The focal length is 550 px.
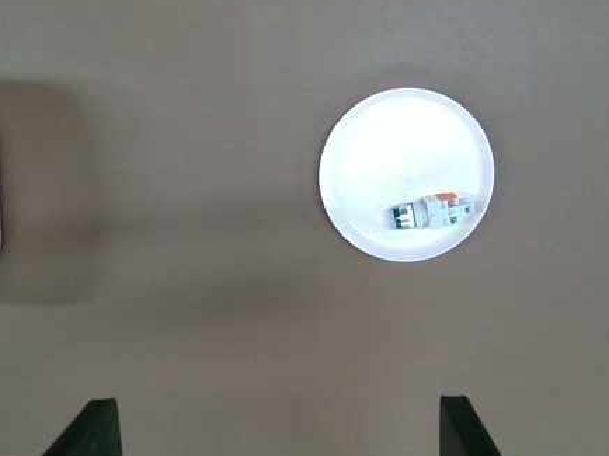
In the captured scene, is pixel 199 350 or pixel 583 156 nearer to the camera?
pixel 583 156

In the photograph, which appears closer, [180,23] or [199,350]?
[180,23]

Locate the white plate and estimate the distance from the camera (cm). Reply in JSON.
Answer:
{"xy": [387, 145], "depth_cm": 58.0}

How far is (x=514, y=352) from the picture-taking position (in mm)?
623

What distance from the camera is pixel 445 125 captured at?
0.570 meters

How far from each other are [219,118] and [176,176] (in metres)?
0.081

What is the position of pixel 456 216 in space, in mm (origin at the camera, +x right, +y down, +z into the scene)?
(158, -12, 559)

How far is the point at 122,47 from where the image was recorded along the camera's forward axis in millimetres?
581

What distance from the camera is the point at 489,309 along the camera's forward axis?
61.4 cm

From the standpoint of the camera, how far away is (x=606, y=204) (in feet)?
1.910

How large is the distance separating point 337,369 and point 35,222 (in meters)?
0.388

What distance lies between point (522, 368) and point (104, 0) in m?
0.619

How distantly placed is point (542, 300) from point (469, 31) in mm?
308

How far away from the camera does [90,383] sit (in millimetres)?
664

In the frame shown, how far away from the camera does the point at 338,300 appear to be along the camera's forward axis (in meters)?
0.623

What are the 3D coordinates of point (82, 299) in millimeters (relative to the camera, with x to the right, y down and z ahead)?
(-260, 84, 643)

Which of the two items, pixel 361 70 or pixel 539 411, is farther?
pixel 539 411

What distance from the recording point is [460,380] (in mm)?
634
